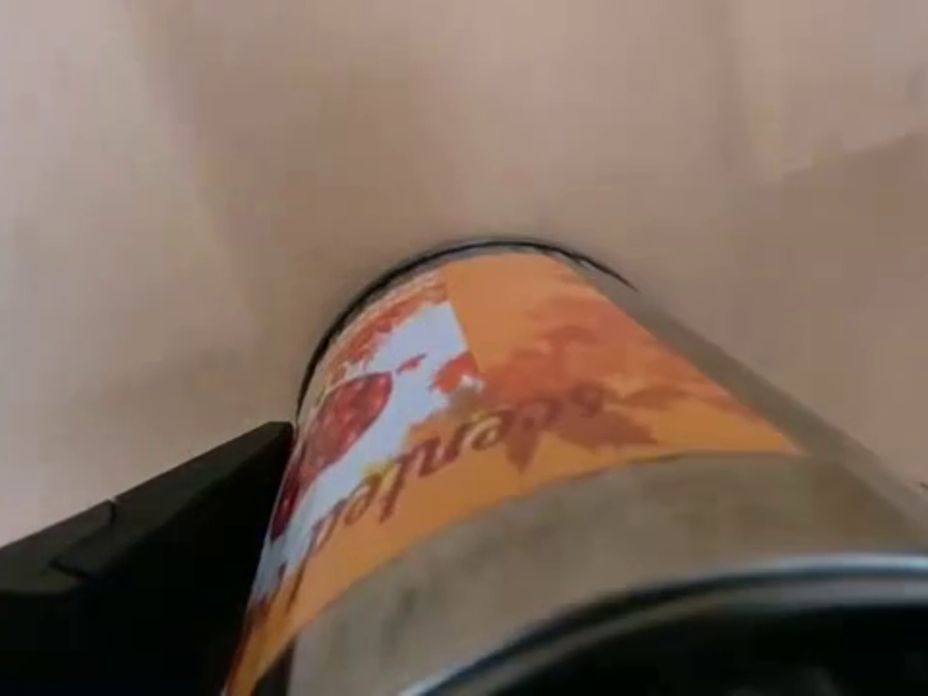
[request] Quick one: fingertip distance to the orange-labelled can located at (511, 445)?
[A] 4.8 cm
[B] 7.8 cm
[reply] A
